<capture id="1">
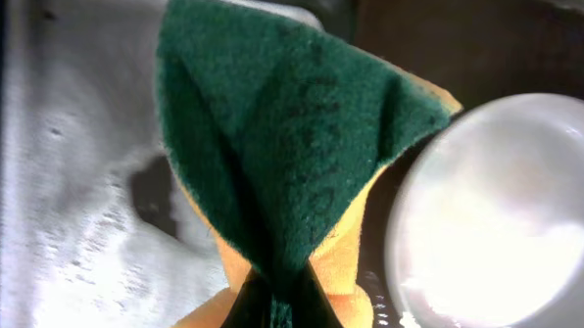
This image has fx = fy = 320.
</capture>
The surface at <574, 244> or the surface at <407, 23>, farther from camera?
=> The surface at <574, 244>.
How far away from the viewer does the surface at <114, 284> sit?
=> About 19.3 centimetres.
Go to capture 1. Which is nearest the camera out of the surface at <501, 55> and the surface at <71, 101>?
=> The surface at <71, 101>.
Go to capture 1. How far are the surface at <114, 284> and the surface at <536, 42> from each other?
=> About 32.2 centimetres.
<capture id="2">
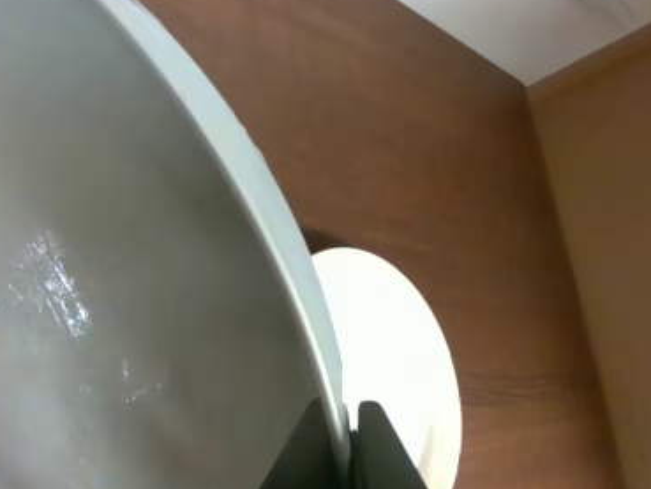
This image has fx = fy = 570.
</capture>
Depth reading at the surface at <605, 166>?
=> About 68.6 centimetres.
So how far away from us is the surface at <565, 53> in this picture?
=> About 72.5 centimetres.
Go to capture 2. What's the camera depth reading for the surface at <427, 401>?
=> About 42.4 centimetres.
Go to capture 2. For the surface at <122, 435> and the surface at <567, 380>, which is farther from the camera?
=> The surface at <567, 380>.
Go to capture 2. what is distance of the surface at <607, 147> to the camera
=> About 68.8 centimetres.
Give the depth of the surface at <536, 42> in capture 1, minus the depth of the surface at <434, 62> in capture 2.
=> -40.9 centimetres.
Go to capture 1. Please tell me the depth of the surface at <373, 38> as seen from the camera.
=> About 20.4 centimetres.
